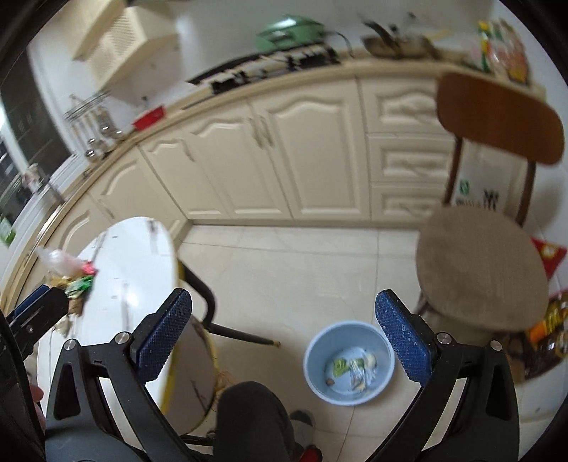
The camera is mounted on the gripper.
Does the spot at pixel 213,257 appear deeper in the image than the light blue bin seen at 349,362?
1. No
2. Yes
2
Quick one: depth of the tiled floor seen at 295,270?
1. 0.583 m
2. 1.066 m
2
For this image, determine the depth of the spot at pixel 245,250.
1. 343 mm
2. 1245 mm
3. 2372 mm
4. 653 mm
2
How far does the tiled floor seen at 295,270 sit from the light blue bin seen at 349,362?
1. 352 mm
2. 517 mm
2
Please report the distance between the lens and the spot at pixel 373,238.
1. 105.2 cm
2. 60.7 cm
1
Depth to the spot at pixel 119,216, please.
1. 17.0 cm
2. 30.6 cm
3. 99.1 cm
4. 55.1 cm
3
